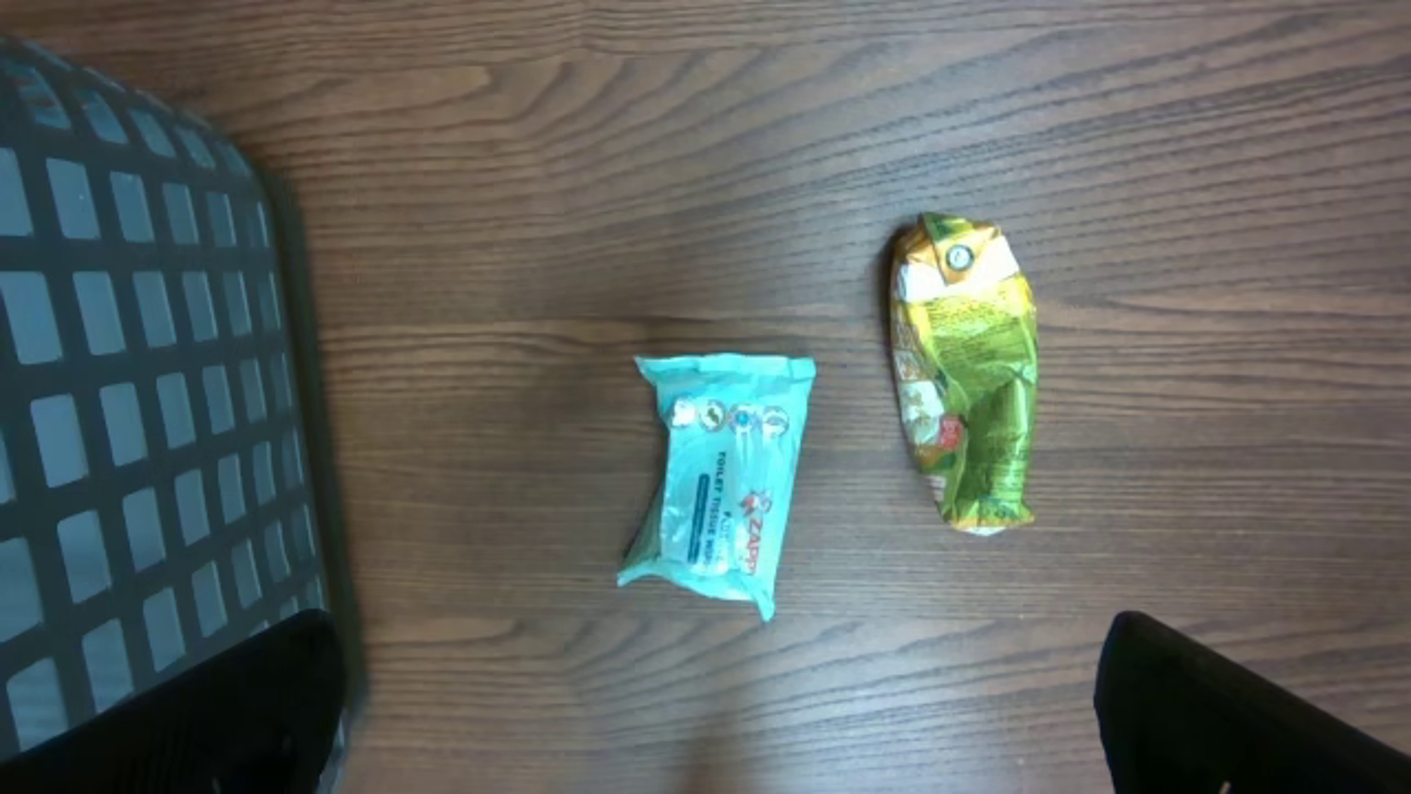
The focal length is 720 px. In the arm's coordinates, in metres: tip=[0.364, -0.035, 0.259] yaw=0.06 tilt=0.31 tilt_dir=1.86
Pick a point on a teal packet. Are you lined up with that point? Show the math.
Teal packet: at (733, 398)
Going straight down, the gripper lands at: (743, 390)
Gap right in the picture ≈ -0.004 m
Gap up in the picture ≈ -0.004 m
Picture right, in the arm's axes = (cos(yaw), sin(yaw)) = (cos(0.06), sin(0.06)) = (0.998, 0.060)
Picture up, in the arm's axes = (-sin(yaw), cos(yaw)) = (-0.060, 0.998)
Move = gap right × picture right + gap up × picture up = -0.004 × (0.998, 0.060) + (-0.004) × (-0.060, 0.998) = (-0.004, -0.004) m
Goal = tip + move = (0.364, -0.035) + (-0.004, -0.004) = (0.360, -0.039) m
Length of the move = √((-0.004)² + (-0.004)²) = 0.006 m
Lined up (within 0.02 m)? 0.006 < 0.02, so yes
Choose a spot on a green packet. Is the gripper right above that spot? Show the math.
Green packet: at (962, 298)
Going straight down, the gripper lands at: (743, 390)
Gap right in the picture ≈ 0.090 m
Gap up in the picture ≈ 0.045 m
Picture right, in the arm's axes = (cos(yaw), sin(yaw)) = (cos(0.06), sin(0.06)) = (0.998, 0.060)
Picture up, in the arm's axes = (-sin(yaw), cos(yaw)) = (-0.060, 0.998)
Move = gap right × picture right + gap up × picture up = 0.090 × (0.998, 0.060) + 0.045 × (-0.060, 0.998) = (0.087, 0.050) m
Goal = tip + move = (0.364, -0.035) + (0.087, 0.050) = (0.451, 0.015) m
Length of the move = √(0.087² + 0.050²) = 0.100 m
Lined up (within 0.02 m)? 0.100 ≥ 0.02, so no
